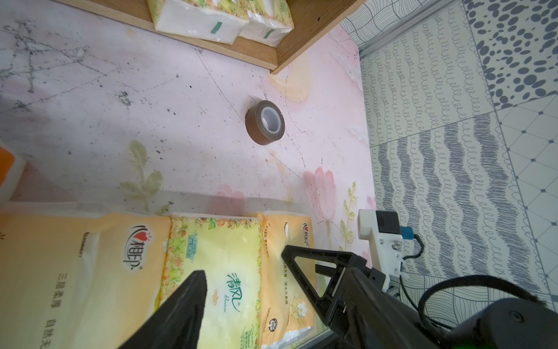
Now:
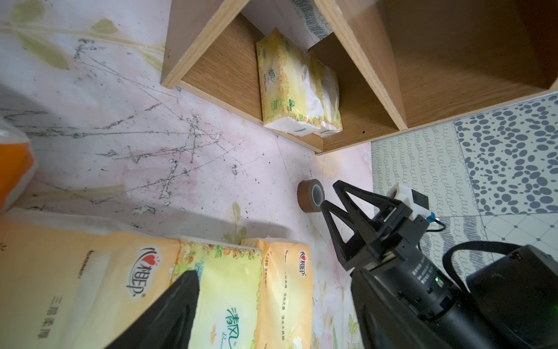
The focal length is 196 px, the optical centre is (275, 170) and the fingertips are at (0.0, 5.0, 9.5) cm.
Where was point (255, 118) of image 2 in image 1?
[140, 19]
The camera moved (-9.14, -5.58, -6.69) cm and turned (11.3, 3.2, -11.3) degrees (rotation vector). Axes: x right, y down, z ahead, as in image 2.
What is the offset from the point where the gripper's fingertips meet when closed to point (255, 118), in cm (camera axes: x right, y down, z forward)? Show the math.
Same point in image 1: (140, 19)
Lens distortion: small
Without the rotation = (140, 19) rotated by (-11.3, -3.2, 11.3) degrees = (168, 48)
Shift in x = 168 - 255 = -87 px
Pixels from centre = 168 - 275 = -107 px
Depth = (focal length * move right - pixels from centre * move ahead) / shift = (196 * (-9.14) - (-107) * (-6.69)) / (-87) = (-1791.44 - 715.83) / (-87) = -2507.27 / (-87) = 28.8 cm
Right of the camera: about -3.0 cm
Down from the camera: about -7.2 cm
From the fingertips = (right, down, depth) - fingertips = (-3.0, -7.2, 28.8) - (0.0, 5.0, 9.5) = (-3.0, -12.2, 19.3) cm
Between the fingers? no
